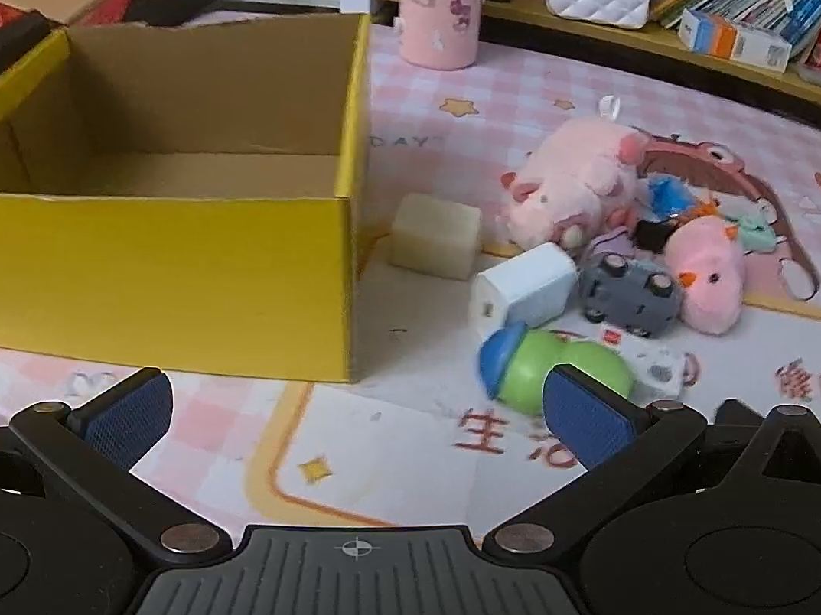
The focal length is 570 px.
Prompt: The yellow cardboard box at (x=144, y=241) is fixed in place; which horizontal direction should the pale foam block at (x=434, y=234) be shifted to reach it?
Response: left

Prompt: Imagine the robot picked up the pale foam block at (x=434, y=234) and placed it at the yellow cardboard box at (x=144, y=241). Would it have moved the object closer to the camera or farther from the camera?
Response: closer

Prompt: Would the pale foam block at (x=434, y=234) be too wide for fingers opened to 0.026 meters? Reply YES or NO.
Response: YES

